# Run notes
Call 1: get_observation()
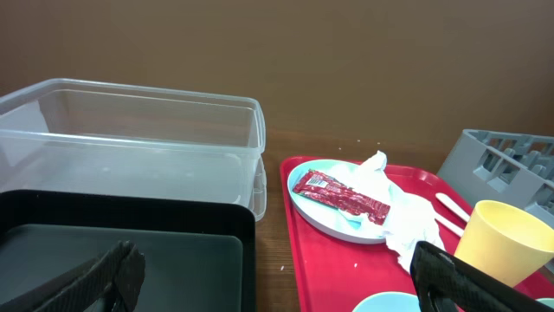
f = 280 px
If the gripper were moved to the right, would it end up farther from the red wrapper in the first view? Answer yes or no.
no
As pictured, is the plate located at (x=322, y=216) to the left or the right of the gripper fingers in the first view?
right
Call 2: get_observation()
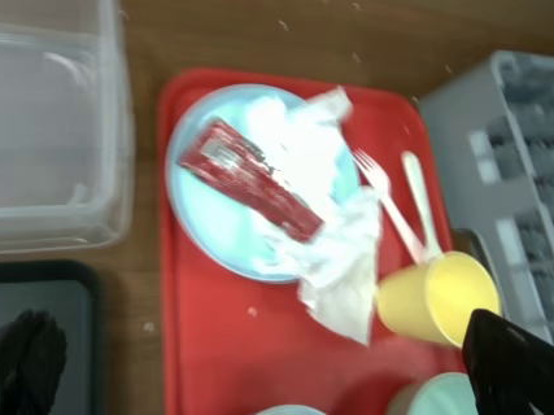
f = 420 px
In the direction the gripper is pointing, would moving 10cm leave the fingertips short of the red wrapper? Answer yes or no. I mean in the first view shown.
yes
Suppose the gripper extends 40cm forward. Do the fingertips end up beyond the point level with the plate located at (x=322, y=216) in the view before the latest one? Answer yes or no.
yes
